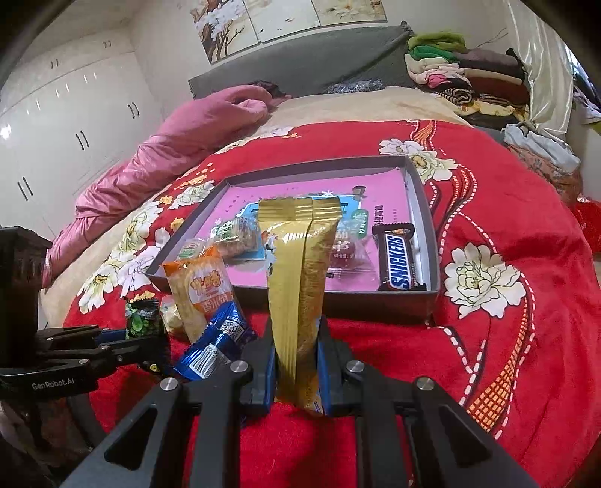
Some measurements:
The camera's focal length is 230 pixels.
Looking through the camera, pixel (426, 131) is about 40.8cm away.
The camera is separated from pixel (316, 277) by 9.2cm.
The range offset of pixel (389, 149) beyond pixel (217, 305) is 20.3cm.
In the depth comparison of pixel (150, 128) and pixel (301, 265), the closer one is pixel (301, 265).
